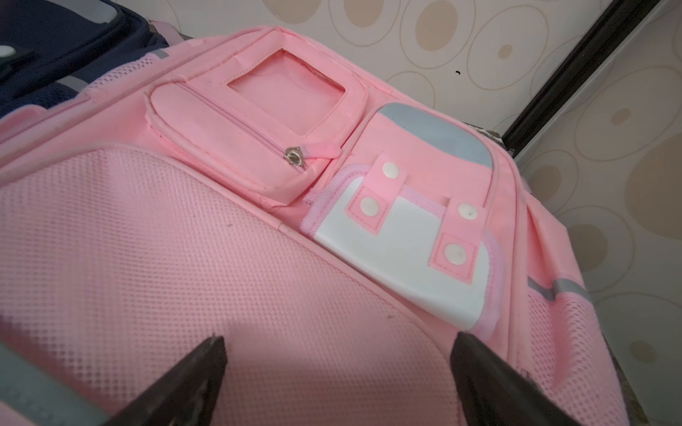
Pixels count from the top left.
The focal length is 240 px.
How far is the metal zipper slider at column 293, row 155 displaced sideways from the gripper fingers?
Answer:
Left by 31 millimetres
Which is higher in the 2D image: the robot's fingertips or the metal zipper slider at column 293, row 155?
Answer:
The metal zipper slider at column 293, row 155
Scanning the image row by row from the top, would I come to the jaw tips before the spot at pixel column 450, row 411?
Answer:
Yes
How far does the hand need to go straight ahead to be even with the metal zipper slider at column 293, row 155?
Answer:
~93 millimetres
